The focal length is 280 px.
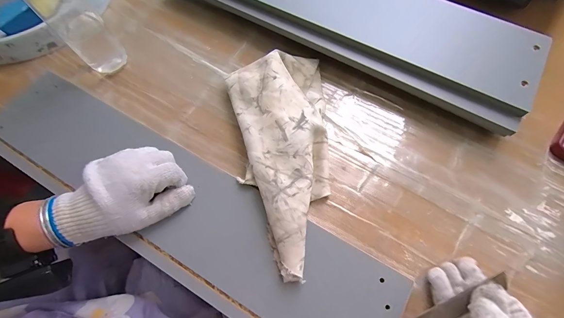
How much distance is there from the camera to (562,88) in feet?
1.31

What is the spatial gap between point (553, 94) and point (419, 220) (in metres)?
0.28

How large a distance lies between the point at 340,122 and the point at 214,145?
0.570 ft

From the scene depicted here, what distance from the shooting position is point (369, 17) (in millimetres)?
654

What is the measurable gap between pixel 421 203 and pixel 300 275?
6.73 inches

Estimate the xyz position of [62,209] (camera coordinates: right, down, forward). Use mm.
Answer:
(-225, 52, 282)

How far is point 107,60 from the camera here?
409 millimetres

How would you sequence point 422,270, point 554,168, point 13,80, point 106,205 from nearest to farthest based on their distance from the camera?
point 106,205, point 422,270, point 554,168, point 13,80

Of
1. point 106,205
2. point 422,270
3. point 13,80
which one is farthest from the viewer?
point 13,80

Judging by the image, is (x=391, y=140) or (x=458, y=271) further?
(x=391, y=140)

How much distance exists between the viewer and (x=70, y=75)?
421 millimetres

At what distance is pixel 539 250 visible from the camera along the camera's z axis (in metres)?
0.31

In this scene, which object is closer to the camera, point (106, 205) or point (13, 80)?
point (106, 205)

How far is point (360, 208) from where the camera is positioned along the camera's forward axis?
0.34 metres

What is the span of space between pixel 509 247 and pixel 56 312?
0.54 meters

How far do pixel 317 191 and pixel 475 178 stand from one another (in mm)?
198

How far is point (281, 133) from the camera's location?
33.0 cm

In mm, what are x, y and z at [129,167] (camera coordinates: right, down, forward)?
(-161, 8, 291)

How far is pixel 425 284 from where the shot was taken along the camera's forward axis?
299 mm

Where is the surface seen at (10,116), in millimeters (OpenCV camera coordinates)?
(-392, -61, 398)

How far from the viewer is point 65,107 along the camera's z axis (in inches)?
16.10

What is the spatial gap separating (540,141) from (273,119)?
0.35 meters

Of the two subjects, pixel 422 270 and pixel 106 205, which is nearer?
pixel 106 205
